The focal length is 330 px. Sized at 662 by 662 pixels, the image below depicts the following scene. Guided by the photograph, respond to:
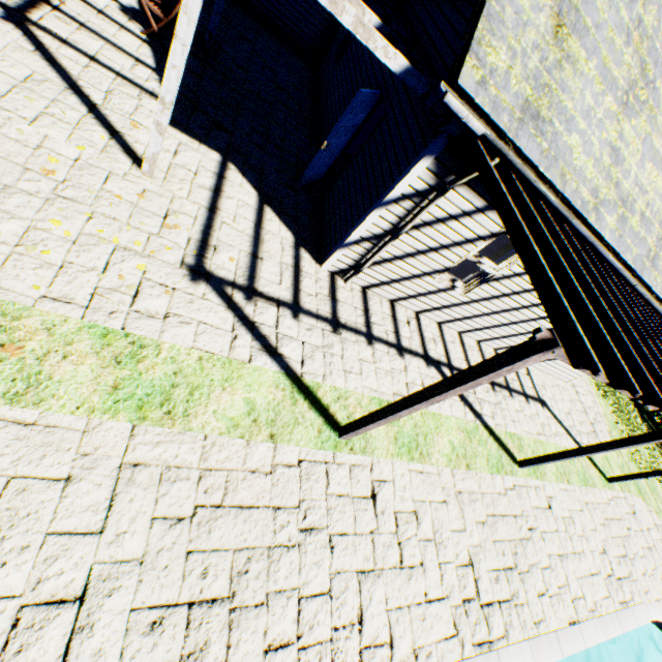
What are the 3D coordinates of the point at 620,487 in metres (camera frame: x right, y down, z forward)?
(8.60, 4.66, 9.85)

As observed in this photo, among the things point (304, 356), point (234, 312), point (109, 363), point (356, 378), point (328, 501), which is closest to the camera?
point (109, 363)

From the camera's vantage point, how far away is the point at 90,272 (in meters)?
3.80

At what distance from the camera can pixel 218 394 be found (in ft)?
13.2

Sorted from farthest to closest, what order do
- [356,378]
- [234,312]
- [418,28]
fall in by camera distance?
[418,28] → [356,378] → [234,312]

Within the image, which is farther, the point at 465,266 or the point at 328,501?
the point at 465,266

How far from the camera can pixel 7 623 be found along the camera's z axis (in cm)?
233

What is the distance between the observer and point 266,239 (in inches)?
230

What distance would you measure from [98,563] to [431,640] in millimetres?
3953

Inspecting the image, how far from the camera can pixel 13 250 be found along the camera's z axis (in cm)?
345

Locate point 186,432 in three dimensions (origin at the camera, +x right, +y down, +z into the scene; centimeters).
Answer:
(-157, 111, 359)

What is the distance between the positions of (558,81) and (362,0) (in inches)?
115

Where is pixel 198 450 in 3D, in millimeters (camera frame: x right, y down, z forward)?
(-1436, 1291, 3576)

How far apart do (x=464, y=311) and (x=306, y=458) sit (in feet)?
17.4

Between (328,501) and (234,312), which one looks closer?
(328,501)

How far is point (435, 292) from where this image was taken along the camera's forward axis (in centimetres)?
711

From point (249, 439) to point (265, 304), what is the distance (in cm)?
205

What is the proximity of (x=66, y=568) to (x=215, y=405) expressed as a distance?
5.87ft

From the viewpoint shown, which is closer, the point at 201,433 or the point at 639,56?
the point at 201,433

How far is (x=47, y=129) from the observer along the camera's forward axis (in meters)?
4.35

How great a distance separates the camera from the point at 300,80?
10344mm

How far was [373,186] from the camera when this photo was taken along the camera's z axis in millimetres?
5594

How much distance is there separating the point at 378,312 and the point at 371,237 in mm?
1635
